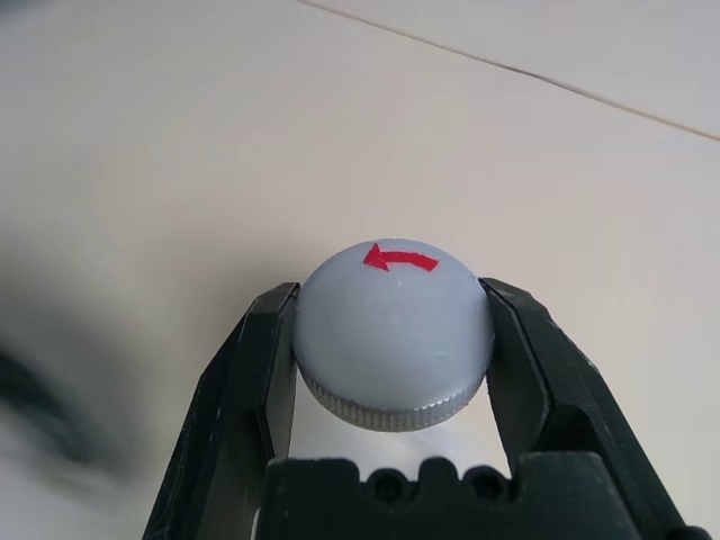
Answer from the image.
<question>Which sits further from the lens, the spot at (559,386) or the round grey cap near (394,332)?</question>
<answer>The round grey cap near (394,332)</answer>
<question>Which one's nearer, the spot at (187,514) or the spot at (529,75)?</question>
<answer>The spot at (187,514)</answer>
<question>Guess how far the spot at (359,92) is from the lens. Measure in metres. A rough figure will do.</question>
<answer>~0.38 meters</answer>
<question>How far from the camera would you say the spot at (207,254) is? Measure in metres. A rough figure will do.</question>
<answer>~0.28 meters</answer>
<question>How far is the spot at (286,294) away from the spot at (529,75)? Measure in metres. A rough figure will do.</question>
<answer>~0.36 meters</answer>
<question>How far into the scene is the spot at (386,93), counting from the camera? Measure in metres. A rough figure will do.</question>
<answer>~0.37 meters</answer>
<question>Measure how far the spot at (386,93) and the spot at (559,386) are from each other. Measure in metres. A rough figure will do.</question>
<answer>~0.34 meters</answer>
<question>Roughly how far is the spot at (359,92) from the round grey cap near (394,332) in the actual scene? Measure in metres. A rough figure will do.</question>
<answer>~0.32 meters</answer>
